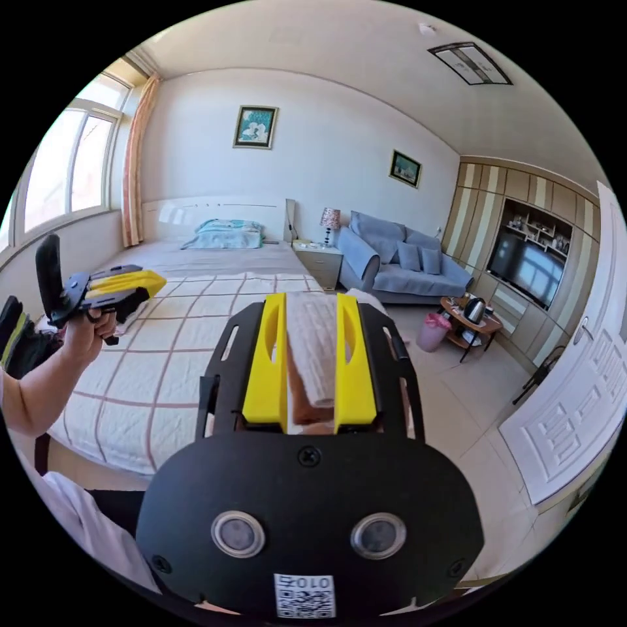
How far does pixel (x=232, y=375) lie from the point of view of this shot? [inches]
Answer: Approximately 2.8 in.
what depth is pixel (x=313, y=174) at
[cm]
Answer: Approximately 188.0 cm.
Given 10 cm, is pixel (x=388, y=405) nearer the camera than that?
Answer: Yes.
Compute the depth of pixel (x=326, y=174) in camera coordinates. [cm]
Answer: Approximately 190.1 cm.
